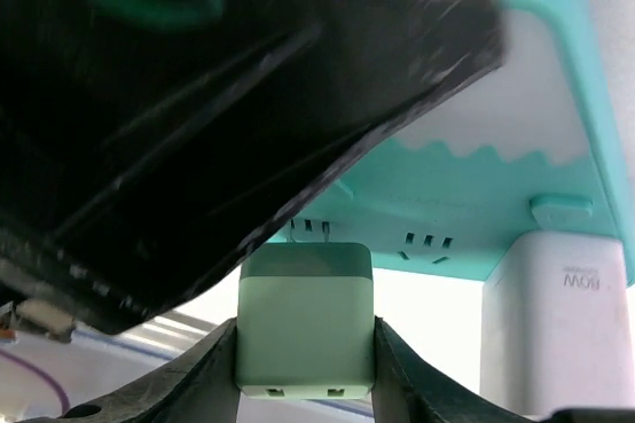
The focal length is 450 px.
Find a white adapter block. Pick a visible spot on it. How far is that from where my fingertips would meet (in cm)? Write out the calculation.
Where the fingertips would meet: at (307, 328), depth ≈ 14.9 cm
White adapter block: at (557, 349), depth ≈ 13.4 cm
Ahead = object depth − fingertip depth = 13.4 − 14.9 = -1.5 cm
Right of the fingertips ≈ 7.5 cm
Down from the fingertips ≈ 0.4 cm
Straight-line distance = √(ahead² + right² + down²) = √((-1.5)² + 7.5² + 0.4²) = 7.7 cm
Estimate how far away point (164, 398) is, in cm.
8.2
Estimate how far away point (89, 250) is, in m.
0.069
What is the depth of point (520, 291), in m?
0.147
